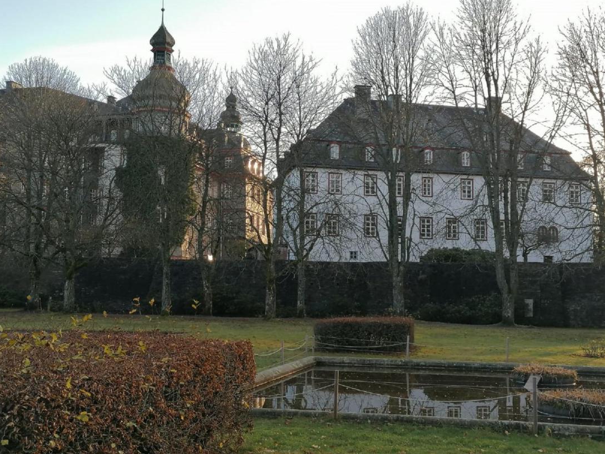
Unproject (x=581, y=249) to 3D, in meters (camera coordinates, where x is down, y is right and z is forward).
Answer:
(1.17, 14.37, 32.97)

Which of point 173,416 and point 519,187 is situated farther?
point 519,187

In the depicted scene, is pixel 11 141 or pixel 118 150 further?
pixel 118 150

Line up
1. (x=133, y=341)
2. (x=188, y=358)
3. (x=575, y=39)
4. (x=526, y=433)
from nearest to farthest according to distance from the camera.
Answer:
(x=188, y=358) < (x=133, y=341) < (x=526, y=433) < (x=575, y=39)

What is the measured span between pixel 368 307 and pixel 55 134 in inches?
673

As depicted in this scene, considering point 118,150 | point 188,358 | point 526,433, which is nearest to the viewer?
point 188,358

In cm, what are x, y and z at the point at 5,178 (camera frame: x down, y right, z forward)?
(-233, -1411, 3033)

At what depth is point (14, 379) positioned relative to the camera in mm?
3735

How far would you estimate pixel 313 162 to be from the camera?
34252mm

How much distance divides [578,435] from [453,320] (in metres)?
22.6

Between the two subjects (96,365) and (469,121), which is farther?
(469,121)

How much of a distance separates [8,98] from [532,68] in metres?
28.6

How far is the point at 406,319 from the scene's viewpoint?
17892 millimetres

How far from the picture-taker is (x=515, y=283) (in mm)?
29206

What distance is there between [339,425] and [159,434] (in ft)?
15.5

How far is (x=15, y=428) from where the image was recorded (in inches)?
133

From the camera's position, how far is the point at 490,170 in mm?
29317

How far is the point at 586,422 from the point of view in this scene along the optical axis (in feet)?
31.0

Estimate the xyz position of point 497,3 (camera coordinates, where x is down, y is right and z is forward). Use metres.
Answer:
(-10.43, 9.10, 29.91)

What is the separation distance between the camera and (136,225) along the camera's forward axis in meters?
28.7

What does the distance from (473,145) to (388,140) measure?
13.2 ft

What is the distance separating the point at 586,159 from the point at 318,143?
12.6 m

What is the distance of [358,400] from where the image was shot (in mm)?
11078
